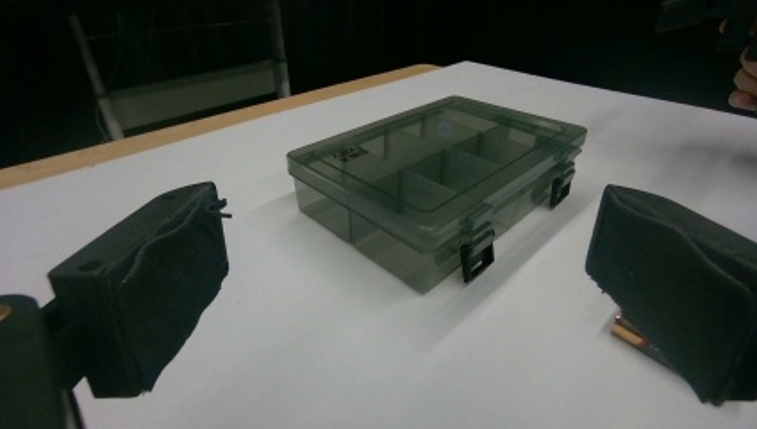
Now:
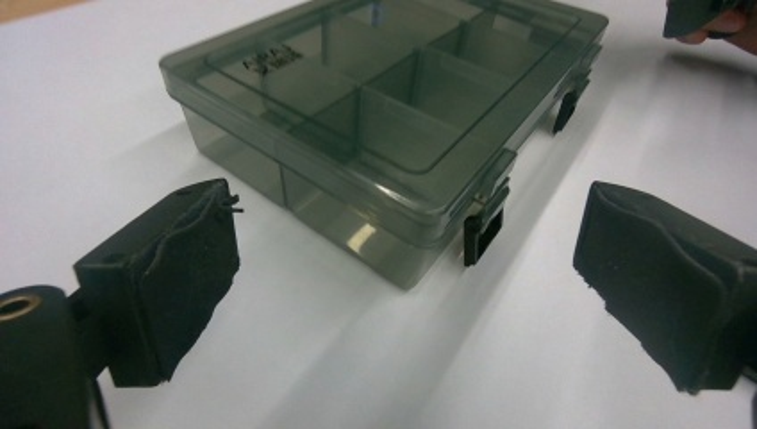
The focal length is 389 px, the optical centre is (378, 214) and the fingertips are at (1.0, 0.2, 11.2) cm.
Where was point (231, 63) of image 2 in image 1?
[327, 155]
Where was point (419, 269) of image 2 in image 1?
[428, 277]
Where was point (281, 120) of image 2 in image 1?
[354, 185]
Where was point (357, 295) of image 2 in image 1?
[390, 295]
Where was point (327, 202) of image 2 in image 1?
[382, 239]
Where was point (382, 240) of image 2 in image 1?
[411, 260]
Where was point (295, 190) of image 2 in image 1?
[360, 231]
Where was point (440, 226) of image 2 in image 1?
[436, 240]
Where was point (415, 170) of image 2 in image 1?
[423, 210]
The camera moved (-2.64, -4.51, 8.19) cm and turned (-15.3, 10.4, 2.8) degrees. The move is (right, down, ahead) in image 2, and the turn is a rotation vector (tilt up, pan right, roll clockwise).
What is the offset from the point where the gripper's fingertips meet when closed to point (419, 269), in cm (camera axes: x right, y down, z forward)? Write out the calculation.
In image 1: (428, 277)
Lens distortion: small
Corrected for the turn = (428, 277) rotated by (15.3, -10.4, -2.8) degrees = (357, 171)
Parallax in y = 171 − 269 = -98 px
Pixels from centre = 171 − 214 = -43 px
Depth = (focal length × move down − pixels from centre × move ahead) / parallax = (389 × (-4.51) − (-43) × 8.19) / (-98) = (-1754.39 − (-352.17)) / (-98) = -1402.22 / (-98) = 14.3 cm
Right of the camera = (x − centre x) × depth / focal length = (419 − 378) × 14.3 / 389 = 1.5 cm
Down from the camera = (y − centre y) × depth / focal length = (269 − 214) × 14.3 / 389 = 2.0 cm
Offset = (right, down, depth) − fingertips = (1.5, 2.0, 14.3) − (1.0, 0.2, 11.2) = (0.5, 1.8, 3.1) cm
Between the fingers? no
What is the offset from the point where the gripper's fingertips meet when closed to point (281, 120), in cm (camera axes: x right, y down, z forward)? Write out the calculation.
In image 1: (354, 185)
Lens distortion: small
Corrected for the turn = (354, 185) rotated by (15.3, -10.4, -2.8) degrees = (273, 76)
Parallax in y = 76 − 120 = -44 px
Pixels from centre = 76 − 214 = -138 px
Depth = (focal length × move down − pixels from centre × move ahead) / parallax = (389 × (-4.51) − (-138) × 8.19) / (-44) = (-1754.39 − (-1130.22)) / (-44) = -624.17 / (-44) = 14.2 cm
Right of the camera = (x − centre x) × depth / focal length = (281 − 378) × 14.2 / 389 = -3.5 cm
Down from the camera = (y − centre y) × depth / focal length = (120 − 214) × 14.2 / 389 = -3.4 cm
Offset = (right, down, depth) − fingertips = (-3.5, -3.4, 14.2) − (1.0, 0.2, 11.2) = (-4.5, -3.6, 3.0) cm
Between the fingers? no
